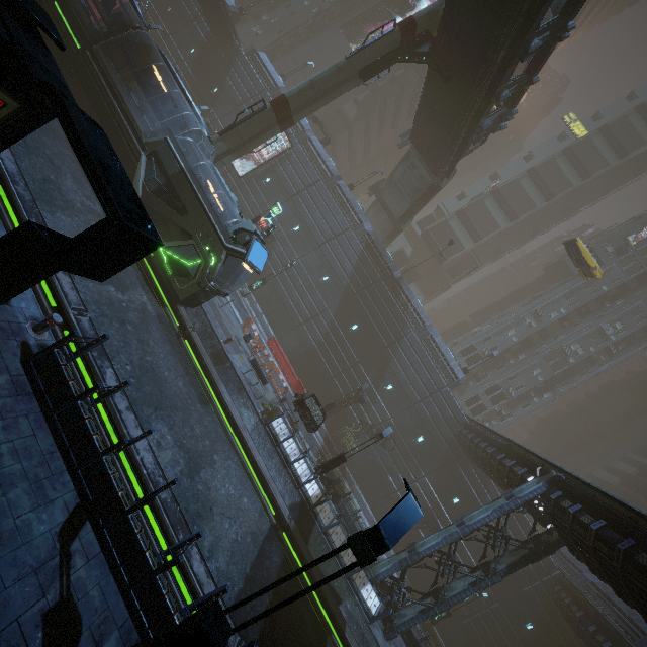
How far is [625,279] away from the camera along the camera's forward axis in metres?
42.9

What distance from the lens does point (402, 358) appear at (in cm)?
3086

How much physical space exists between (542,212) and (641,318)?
1981 cm

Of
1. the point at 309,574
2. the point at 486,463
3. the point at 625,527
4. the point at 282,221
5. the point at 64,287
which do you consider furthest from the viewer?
the point at 282,221

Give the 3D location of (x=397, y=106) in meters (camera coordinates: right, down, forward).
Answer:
(11.84, -34.54, 51.53)

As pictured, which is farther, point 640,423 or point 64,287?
point 640,423

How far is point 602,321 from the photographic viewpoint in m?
42.7

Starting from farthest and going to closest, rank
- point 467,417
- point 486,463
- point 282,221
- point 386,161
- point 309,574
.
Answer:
1. point 386,161
2. point 282,221
3. point 467,417
4. point 486,463
5. point 309,574

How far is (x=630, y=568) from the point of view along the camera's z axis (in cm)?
1105

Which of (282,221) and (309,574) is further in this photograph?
(282,221)

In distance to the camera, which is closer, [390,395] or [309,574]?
[309,574]

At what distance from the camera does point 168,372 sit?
13.4m

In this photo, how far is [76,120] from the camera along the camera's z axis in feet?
18.5

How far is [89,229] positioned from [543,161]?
199 ft

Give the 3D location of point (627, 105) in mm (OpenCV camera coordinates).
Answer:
(47217, -33861, 50281)

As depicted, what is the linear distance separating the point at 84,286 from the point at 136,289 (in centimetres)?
322

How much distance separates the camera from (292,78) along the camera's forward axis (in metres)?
46.6

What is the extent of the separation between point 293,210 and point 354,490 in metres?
27.3

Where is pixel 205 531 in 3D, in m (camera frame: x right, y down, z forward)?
(-3.81, 6.73, 10.48)

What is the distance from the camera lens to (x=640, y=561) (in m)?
10.8

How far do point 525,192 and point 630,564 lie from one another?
50.0 m

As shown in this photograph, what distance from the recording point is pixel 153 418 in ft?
36.2

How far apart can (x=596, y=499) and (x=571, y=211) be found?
50515 millimetres
